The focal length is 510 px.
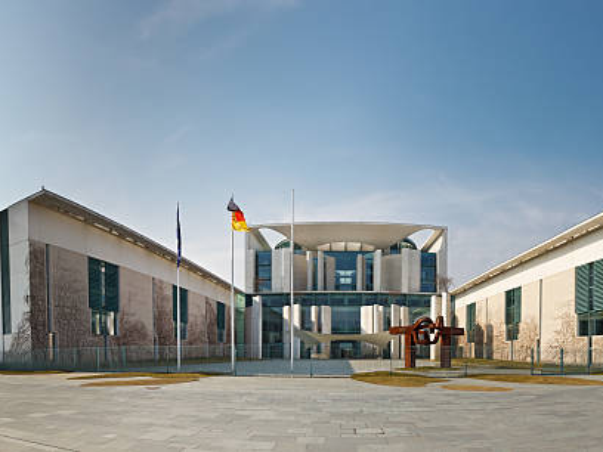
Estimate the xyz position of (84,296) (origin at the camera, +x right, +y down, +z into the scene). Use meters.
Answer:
(-16.95, 5.55, 42.12)

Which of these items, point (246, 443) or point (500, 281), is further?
point (500, 281)

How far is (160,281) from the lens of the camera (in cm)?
5618

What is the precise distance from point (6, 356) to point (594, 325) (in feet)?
143

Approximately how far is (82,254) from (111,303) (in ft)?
18.2

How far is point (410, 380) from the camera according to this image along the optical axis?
81.5 ft

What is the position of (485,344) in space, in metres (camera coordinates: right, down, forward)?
(22.51, 14.56, 61.12)

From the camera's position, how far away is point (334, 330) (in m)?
67.7

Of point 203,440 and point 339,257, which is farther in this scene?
point 339,257

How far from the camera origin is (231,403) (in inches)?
616

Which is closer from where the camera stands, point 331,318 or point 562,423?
point 562,423

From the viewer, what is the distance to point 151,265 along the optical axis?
179 feet

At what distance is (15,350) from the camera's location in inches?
1481

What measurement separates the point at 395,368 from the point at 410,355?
155 cm

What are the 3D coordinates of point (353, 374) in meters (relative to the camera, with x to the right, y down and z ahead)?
(3.19, 8.93, 30.70)

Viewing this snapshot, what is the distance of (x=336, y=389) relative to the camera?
20.4 m

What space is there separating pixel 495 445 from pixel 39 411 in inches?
466

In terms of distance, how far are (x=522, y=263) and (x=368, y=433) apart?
1919 inches

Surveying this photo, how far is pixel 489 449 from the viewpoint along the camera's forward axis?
8.88 metres

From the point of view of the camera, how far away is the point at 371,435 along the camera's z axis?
10.4 metres

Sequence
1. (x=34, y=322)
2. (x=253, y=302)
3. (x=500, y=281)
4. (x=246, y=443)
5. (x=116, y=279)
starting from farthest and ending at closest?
(x=253, y=302), (x=500, y=281), (x=116, y=279), (x=34, y=322), (x=246, y=443)

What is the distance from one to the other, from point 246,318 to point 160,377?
44.0 m

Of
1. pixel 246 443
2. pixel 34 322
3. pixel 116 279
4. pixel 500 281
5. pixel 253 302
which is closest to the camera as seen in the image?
pixel 246 443
